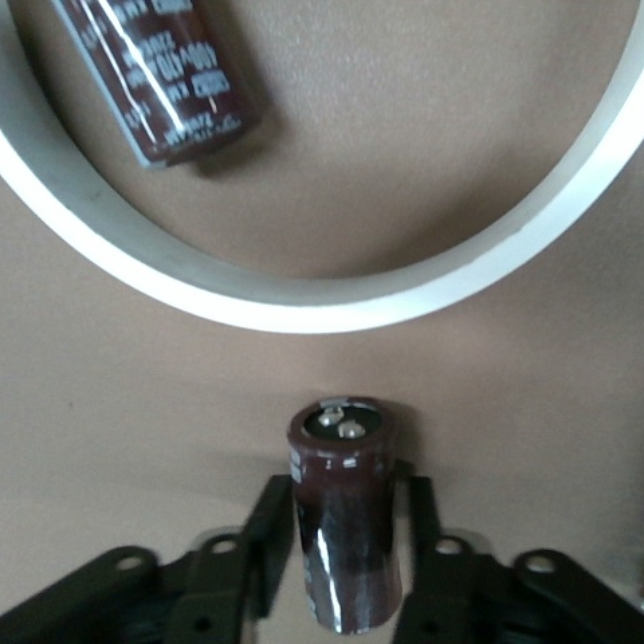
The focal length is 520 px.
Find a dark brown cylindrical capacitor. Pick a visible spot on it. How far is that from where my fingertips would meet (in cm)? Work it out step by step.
Where the fingertips would meet: pixel (348, 524), depth ≈ 16.4 cm
Dark brown cylindrical capacitor: pixel (342, 436), depth ≈ 13.6 cm
Forward = object depth − fingertip depth = 13.6 − 16.4 = -2.8 cm
Right of the fingertips ≈ 0.0 cm
Down from the fingertips ≈ -3.4 cm
Total distance = √(forward² + right² + down²) = √((-2.8)² + 0.0² + (-3.4)²) = 4.4 cm
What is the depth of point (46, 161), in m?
0.122
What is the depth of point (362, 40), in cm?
12.2
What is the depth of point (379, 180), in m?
0.132
